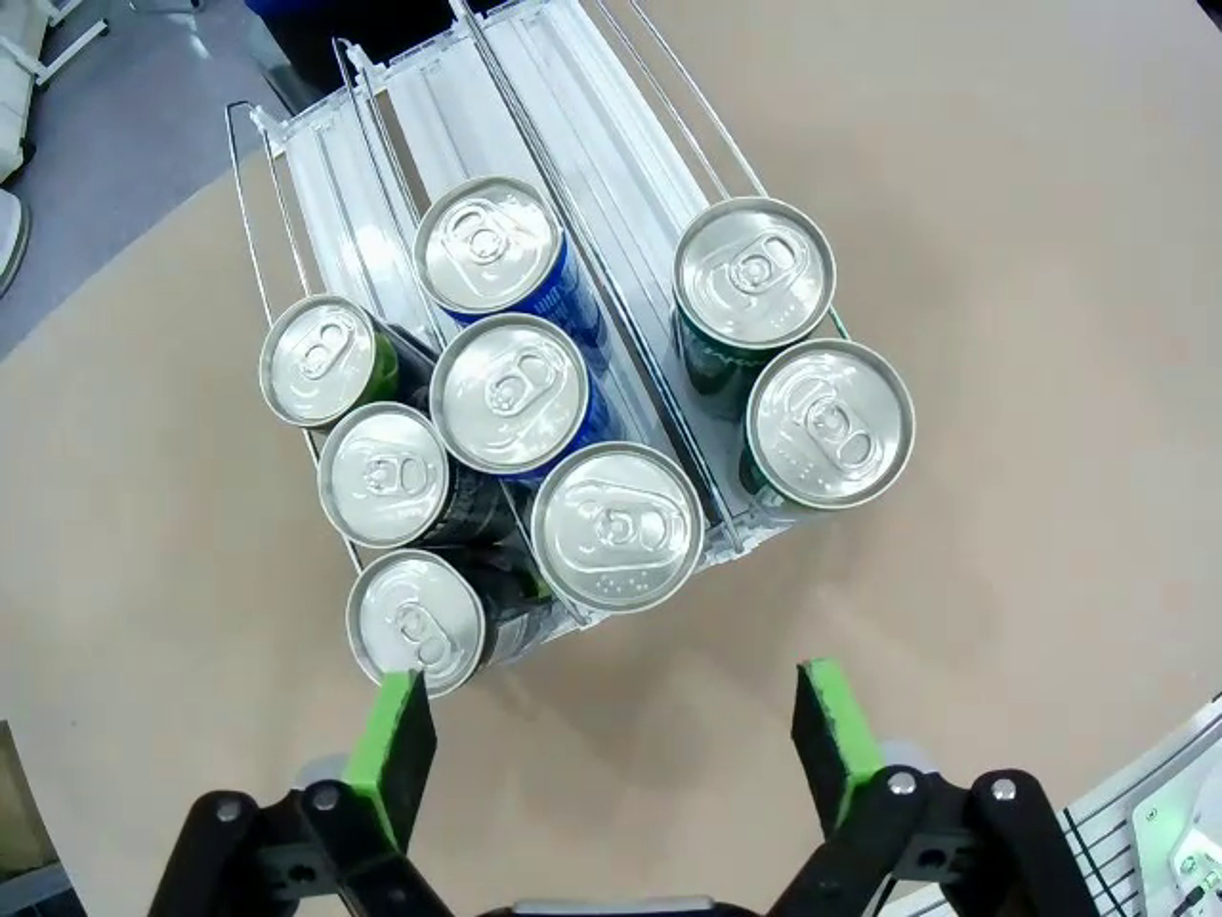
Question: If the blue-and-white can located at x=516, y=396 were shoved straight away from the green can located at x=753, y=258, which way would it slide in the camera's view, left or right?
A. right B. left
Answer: B

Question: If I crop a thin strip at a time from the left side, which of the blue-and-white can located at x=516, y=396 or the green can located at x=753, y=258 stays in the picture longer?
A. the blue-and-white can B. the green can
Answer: B

